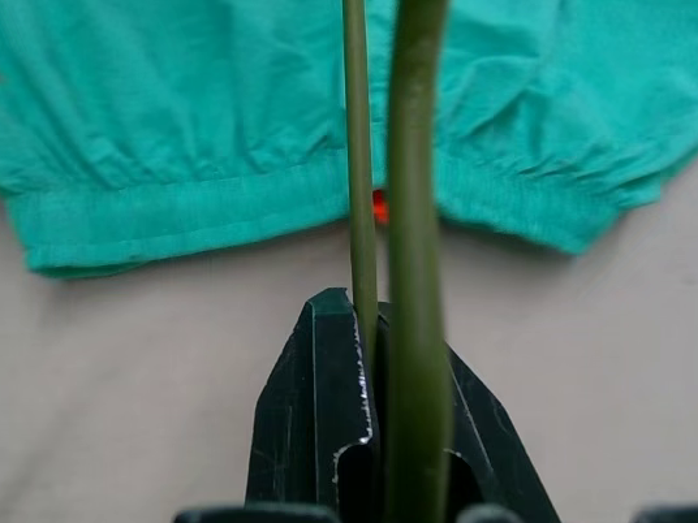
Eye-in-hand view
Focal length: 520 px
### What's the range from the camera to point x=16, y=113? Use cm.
15.7 centimeters

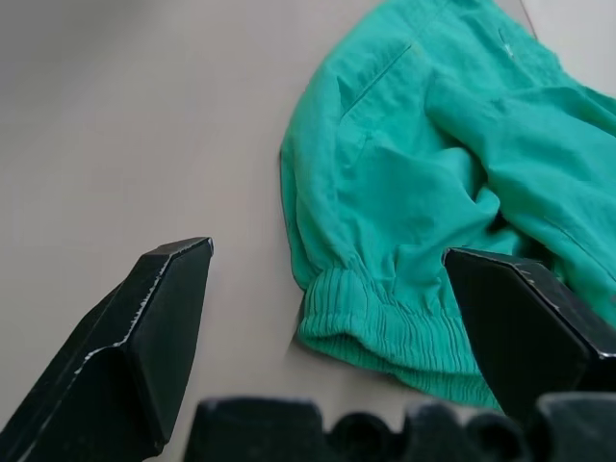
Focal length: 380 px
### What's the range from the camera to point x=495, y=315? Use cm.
7.7 centimeters

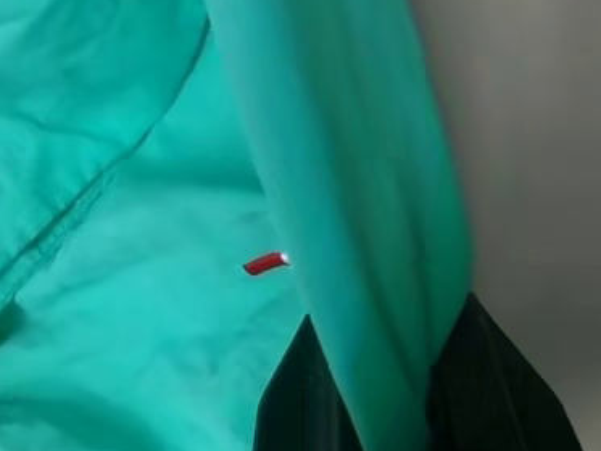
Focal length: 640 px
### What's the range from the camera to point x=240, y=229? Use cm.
14.9 centimeters

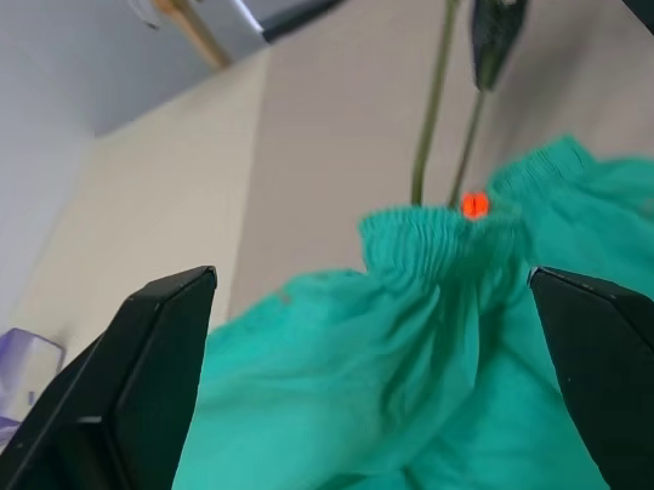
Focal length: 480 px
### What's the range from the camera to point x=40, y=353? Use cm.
47.5 centimeters

